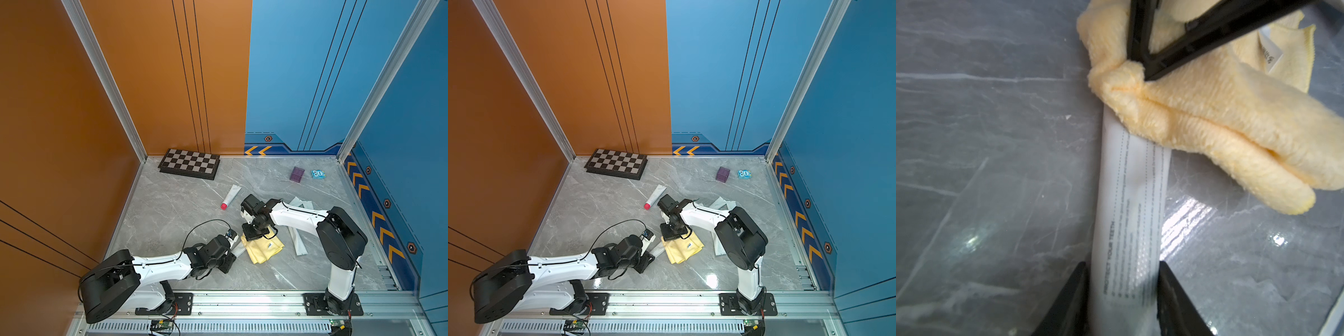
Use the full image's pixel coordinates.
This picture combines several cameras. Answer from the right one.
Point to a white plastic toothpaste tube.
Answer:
[1130, 188]

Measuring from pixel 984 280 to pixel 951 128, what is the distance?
72 millimetres

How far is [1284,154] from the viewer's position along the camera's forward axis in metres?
0.085

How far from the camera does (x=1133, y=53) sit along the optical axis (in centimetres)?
9.1

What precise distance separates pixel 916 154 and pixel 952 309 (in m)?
0.069

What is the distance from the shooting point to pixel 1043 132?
4.15 inches

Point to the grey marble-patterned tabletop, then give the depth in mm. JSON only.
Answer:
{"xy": [976, 145], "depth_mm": 98}

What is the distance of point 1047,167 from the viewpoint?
10.3cm

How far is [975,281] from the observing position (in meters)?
0.090

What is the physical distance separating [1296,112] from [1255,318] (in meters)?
0.116

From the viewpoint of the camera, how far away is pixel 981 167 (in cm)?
9.7

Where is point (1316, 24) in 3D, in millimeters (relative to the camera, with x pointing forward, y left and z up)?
(168, -183, 125)

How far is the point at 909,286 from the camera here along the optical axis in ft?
0.278

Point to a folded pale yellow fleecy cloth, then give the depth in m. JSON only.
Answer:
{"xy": [1224, 116], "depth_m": 0.083}

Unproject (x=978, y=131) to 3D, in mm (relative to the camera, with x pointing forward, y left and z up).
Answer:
(99, 73, 18)

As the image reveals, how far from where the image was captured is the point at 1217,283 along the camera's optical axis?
11.3cm

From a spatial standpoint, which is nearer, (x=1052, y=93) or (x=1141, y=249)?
(x=1141, y=249)

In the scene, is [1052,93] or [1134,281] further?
[1052,93]

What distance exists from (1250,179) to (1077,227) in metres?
0.091
